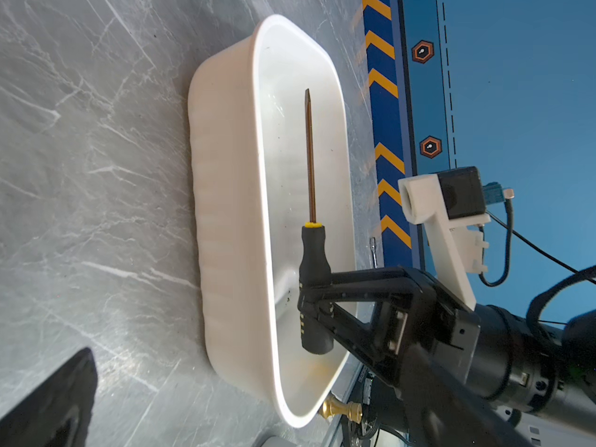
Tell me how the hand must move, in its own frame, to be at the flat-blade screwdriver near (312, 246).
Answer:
right 4.7 cm, down 6.0 cm and forward 13.7 cm
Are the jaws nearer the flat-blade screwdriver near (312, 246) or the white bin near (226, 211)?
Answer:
white bin
